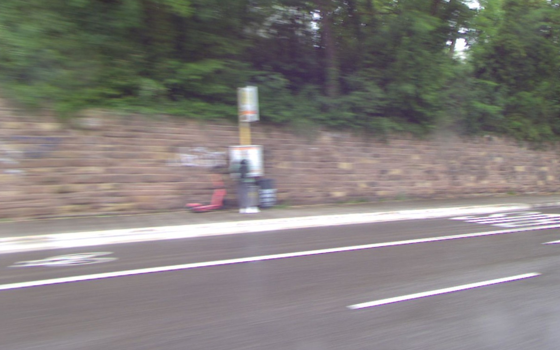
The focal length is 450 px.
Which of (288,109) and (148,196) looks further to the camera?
(288,109)

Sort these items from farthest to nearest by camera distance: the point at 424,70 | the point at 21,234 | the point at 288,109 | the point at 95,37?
1. the point at 424,70
2. the point at 288,109
3. the point at 95,37
4. the point at 21,234

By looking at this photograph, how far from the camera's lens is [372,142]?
52.1ft

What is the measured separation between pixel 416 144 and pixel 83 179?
11.3m

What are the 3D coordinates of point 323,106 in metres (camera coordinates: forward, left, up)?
(16.07, -1.57, 2.36)

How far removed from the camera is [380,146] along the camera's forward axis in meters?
16.1

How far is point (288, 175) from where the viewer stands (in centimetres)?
1436

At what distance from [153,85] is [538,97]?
53.4 ft

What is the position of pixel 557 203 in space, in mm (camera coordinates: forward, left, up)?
(16255, -10264, -1018)

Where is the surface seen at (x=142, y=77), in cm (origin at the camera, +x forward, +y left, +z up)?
(1276, 380, 261)

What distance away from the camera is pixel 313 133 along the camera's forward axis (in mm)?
14767

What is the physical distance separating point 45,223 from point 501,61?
16878 millimetres

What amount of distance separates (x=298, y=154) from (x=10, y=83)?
25.9ft

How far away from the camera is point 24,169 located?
11180 mm

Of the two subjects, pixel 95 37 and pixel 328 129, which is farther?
pixel 328 129

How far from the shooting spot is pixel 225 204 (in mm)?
13026

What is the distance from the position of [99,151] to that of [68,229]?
2.55 meters

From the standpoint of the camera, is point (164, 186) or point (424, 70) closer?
point (164, 186)

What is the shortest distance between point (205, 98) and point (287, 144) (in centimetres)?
285

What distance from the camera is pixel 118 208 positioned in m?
12.1

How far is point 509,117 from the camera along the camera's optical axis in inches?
748

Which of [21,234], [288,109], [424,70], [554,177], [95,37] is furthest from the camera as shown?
[554,177]

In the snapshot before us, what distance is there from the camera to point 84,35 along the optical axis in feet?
39.9
